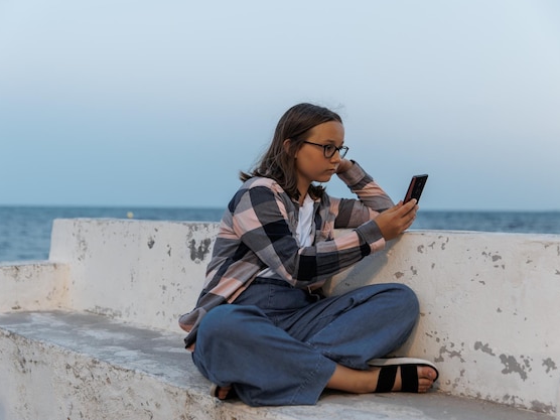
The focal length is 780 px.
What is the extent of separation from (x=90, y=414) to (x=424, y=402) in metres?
1.33

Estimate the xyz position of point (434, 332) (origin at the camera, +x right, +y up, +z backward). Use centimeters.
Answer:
(49, -39, -249)

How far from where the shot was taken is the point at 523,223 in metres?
41.9

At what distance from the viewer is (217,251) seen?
2.56 m

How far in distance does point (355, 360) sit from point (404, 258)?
16.8 inches

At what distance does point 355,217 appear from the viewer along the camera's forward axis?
2.78 metres

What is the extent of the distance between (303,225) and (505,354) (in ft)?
2.46

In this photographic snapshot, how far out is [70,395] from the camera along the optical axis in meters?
3.03

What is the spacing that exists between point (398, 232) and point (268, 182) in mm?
436

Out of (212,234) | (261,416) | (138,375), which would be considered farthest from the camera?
(212,234)

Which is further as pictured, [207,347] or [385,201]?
[385,201]

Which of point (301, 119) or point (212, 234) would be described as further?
point (212, 234)

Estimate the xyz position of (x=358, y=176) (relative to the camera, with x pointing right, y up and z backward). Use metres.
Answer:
(0.28, 0.12, -2.77)

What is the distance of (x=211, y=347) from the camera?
2274mm

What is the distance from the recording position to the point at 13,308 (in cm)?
413

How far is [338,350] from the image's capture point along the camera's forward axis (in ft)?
7.64

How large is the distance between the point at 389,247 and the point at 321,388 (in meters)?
0.59

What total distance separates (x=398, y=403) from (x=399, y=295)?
346mm

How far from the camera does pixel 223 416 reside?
2277 millimetres

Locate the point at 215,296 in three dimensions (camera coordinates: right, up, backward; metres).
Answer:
(-0.21, -0.28, -2.52)

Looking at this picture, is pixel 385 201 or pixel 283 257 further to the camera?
pixel 385 201

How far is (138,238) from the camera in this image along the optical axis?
3.78 meters

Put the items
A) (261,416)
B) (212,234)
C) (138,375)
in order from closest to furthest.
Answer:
(261,416) < (138,375) < (212,234)
